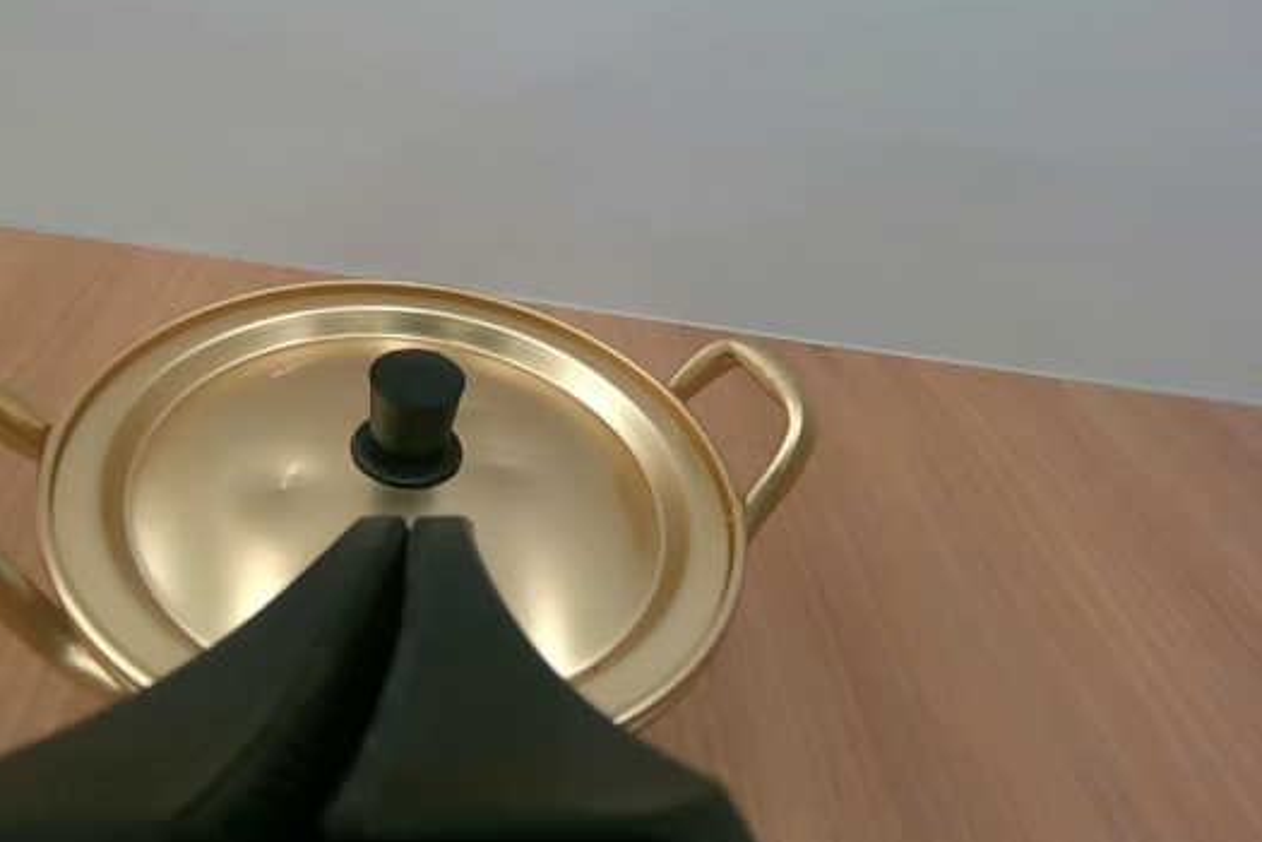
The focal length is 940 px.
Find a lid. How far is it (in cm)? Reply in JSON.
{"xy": [222, 453], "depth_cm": 22.9}
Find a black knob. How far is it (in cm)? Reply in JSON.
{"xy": [405, 446], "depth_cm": 22.2}
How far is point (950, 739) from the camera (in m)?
0.276
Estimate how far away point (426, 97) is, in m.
0.393
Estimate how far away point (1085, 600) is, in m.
0.338
